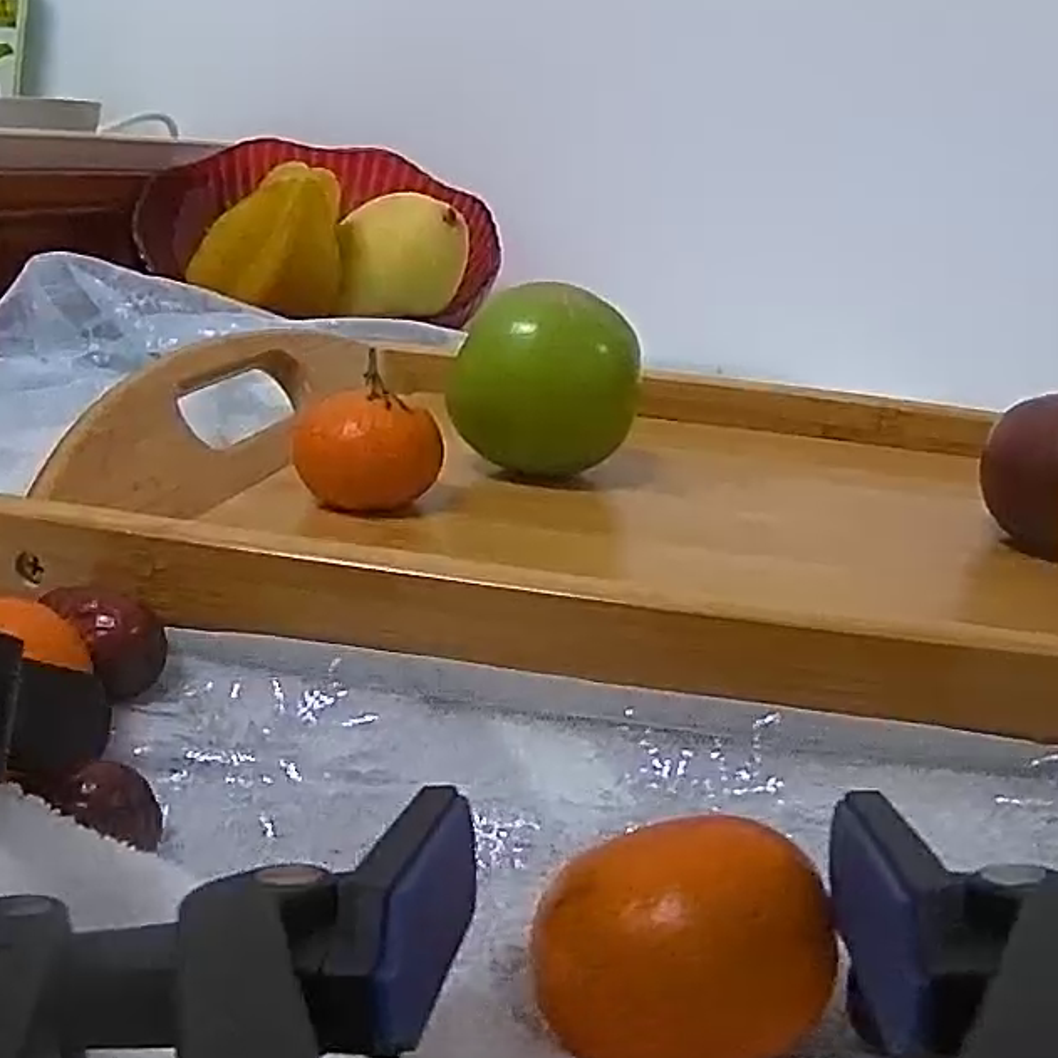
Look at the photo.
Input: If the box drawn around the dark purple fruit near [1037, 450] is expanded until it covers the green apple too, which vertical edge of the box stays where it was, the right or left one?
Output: Right.
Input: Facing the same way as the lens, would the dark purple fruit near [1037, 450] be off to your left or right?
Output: Right.
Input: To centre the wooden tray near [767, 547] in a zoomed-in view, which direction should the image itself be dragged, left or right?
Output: Left.
